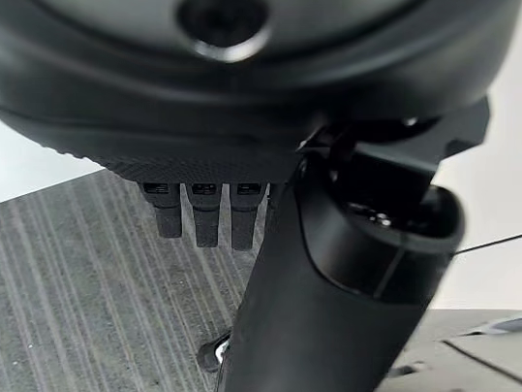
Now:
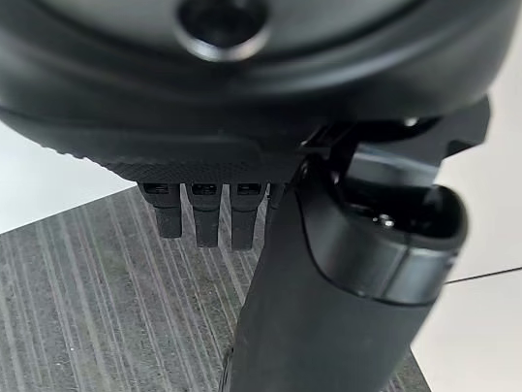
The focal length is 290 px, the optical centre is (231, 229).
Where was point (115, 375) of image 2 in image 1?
[80, 372]
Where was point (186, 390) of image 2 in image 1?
[157, 382]
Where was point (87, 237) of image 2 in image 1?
[45, 225]
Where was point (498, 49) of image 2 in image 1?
on the gripper
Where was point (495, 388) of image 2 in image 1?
hidden
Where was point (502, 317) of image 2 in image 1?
[459, 295]
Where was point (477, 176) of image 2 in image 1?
hidden
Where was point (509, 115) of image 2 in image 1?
hidden
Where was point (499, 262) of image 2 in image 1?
hidden
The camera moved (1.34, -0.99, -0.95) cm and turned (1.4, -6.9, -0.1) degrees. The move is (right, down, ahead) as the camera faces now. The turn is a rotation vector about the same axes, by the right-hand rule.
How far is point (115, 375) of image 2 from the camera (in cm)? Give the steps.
Match in image 1: (80, 372)
Lens distortion: small
With the camera's turn undone = (80, 372) rotated by (-1.4, 6.9, 0.1) degrees = (120, 373)
Shift in x = 120 - 115 = 5 px, too small to triangulate
Depth ≈ 54.0 cm
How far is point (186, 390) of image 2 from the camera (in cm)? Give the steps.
Match in image 1: (157, 382)
Lens distortion: small
With the camera's turn undone = (157, 382) rotated by (-1.4, 6.9, 0.1) degrees = (192, 387)
Shift in x = 192 - 186 = 6 px, too small to triangulate
Depth ≈ 53.2 cm
